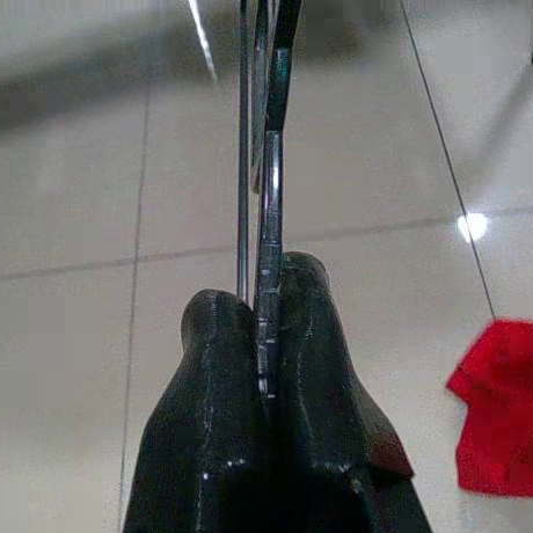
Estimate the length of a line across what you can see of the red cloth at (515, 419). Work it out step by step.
Physical size ≈ 22.4 cm
Edges: (515, 321), (515, 495)
Size in pixels = 495 - 321 = 174 px
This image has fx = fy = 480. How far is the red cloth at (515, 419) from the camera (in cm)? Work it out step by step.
Depth = focal length · physical size / size in pixels = 480 · 22.4 / 174 = 61.8 cm
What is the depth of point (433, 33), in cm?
89.7
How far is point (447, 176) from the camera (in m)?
0.785
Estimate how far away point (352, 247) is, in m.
0.768
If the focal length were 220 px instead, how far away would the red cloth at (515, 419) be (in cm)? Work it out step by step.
Depth = focal length · physical size / size in pixels = 220 · 22.4 / 174 = 28.3 cm
